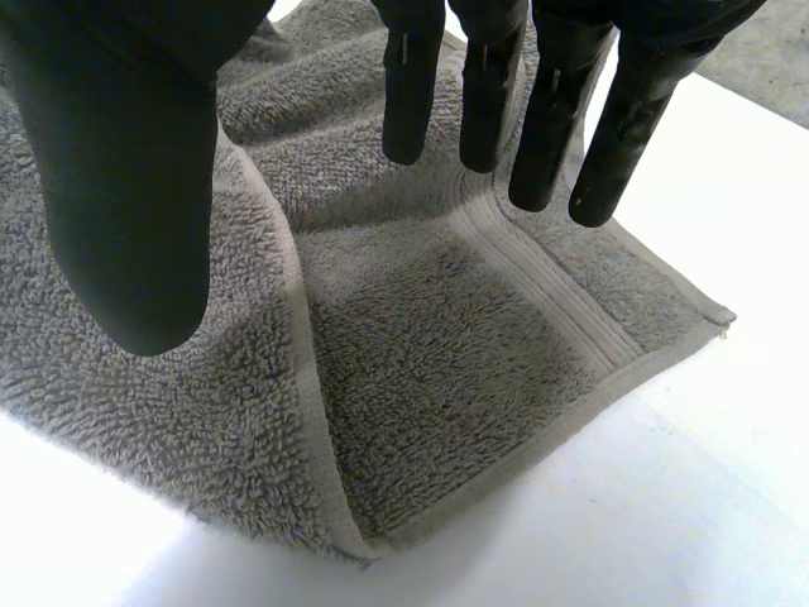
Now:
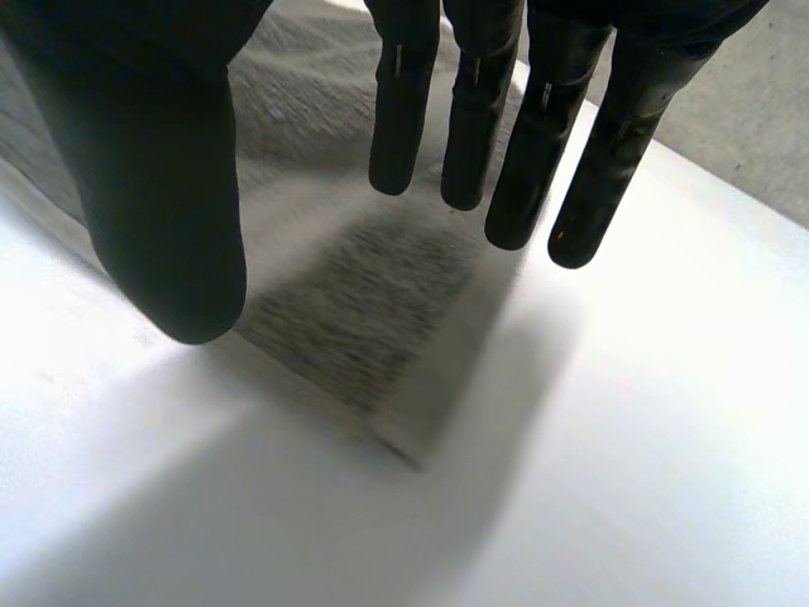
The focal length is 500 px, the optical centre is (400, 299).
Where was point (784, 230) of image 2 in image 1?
out of view
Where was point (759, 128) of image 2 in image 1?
out of view
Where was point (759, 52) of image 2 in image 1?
out of view
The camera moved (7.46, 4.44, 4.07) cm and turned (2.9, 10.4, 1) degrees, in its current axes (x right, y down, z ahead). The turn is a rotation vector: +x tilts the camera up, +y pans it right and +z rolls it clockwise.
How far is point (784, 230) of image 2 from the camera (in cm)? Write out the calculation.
In image 1: out of view, so can't triangulate
Depth ≈ 48.5 cm
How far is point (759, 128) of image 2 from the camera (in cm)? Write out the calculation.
In image 1: out of view, so can't triangulate
Depth ≈ 51.7 cm
